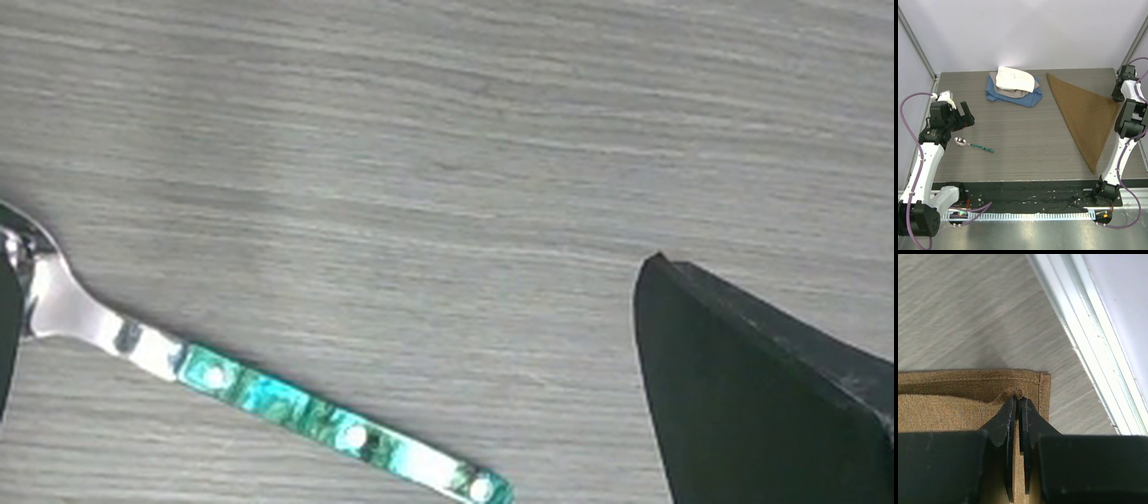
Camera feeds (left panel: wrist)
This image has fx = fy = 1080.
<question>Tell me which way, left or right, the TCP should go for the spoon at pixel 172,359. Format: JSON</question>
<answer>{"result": "left"}</answer>
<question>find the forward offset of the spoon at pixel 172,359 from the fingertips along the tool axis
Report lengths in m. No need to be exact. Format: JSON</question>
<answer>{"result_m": 0.07}</answer>
